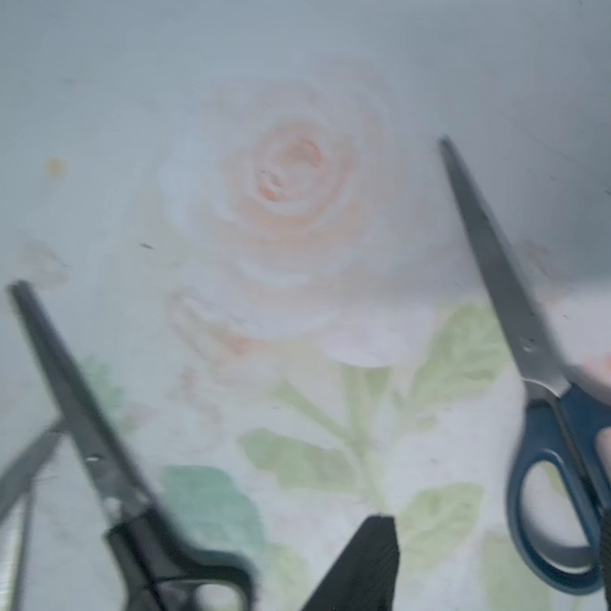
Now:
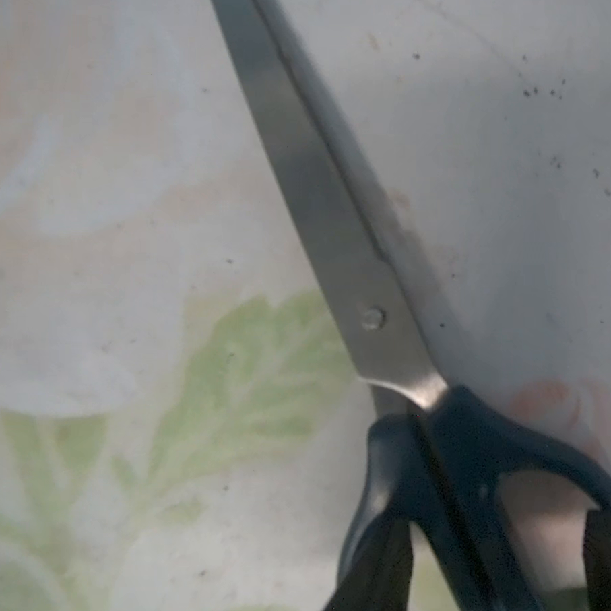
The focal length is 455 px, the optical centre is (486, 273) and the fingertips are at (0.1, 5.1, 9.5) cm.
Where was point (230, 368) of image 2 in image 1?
[454, 341]
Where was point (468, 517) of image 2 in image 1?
[581, 452]
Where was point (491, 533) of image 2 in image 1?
[594, 462]
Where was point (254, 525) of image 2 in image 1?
[462, 432]
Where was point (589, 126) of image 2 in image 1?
out of view
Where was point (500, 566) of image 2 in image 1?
[599, 481]
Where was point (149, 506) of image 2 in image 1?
[408, 419]
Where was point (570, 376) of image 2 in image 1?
out of view
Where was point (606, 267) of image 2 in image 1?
out of view
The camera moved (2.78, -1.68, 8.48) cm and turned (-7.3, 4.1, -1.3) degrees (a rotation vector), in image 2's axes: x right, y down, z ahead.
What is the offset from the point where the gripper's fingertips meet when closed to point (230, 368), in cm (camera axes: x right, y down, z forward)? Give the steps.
Match in image 1: (454, 341)
Lens distortion: small
Without the rotation = (454, 341) rotated by (7.3, -4.1, 1.3) degrees = (421, 282)
Disparity in x = 421 − 230 = 191 px
Pixels from centre = 421 − 486 = -65 px
Depth = (focal length × move right − pixels from centre × move ahead) / disparity = (455 × 2.78 − (-65) × 8.48) / 191 = (1264.9 − (-551.2)) / 191 = 1816.1 / 191 = 9.5 cm
Right of the camera ≈ -5.4 cm
Down from the camera ≈ 1.8 cm
Offset = (right, down, depth) − fingertips = (-5.4, 1.8, 9.5) − (0.1, 5.1, 9.5) = (-5.5, -3.3, 0.0) cm
Would closing now pinch that exact spot? no
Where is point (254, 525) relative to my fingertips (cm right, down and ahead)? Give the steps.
Match in image 1: (462, 432)
Lens distortion: small
Without the rotation = (462, 432) rotated by (7.3, -4.1, 1.3) degrees = (428, 369)
Disparity in x = 428 − 254 = 174 px
Pixels from centre = 428 − 486 = -58 px
Depth = (focal length × move right − pixels from centre × move ahead) / disparity = (455 × 2.78 − (-58) × 8.48) / 174 = (1264.9 − (-491.84)) / 174 = 1756.74 / 174 = 10.1 cm
Right of the camera ≈ -5.2 cm
Down from the camera ≈ 5.2 cm
Offset = (right, down, depth) − fingertips = (-5.2, 5.2, 10.1) − (0.1, 5.1, 9.5) = (-5.3, 0.1, 0.6) cm
Would closing now pinch that exact spot? no
